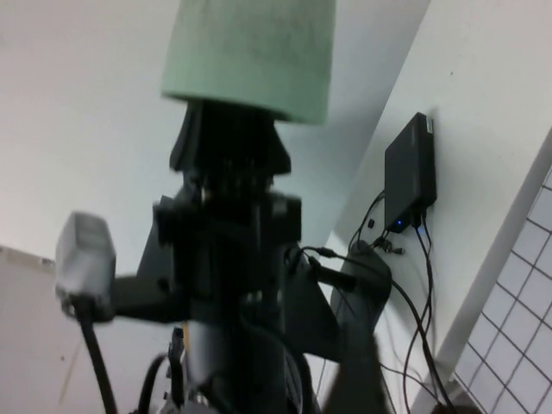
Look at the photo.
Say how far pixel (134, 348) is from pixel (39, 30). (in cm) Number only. 155.8
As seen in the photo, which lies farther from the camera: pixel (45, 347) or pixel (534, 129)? pixel (45, 347)
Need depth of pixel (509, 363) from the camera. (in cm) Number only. 54.2
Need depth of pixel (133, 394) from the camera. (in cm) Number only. 242.6
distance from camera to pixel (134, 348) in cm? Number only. 236.1
